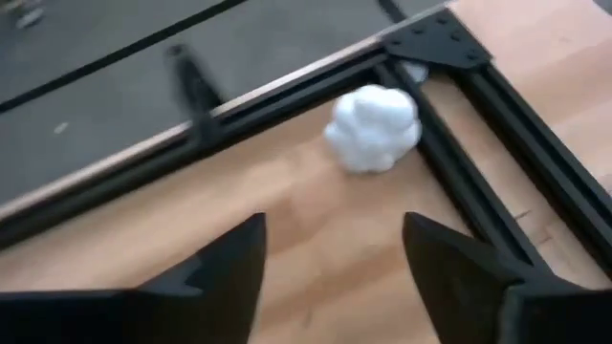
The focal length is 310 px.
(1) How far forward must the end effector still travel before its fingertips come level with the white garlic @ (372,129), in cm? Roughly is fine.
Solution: 10 centimeters more.
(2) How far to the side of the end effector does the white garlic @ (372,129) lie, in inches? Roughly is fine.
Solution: Maybe 1 inch right.
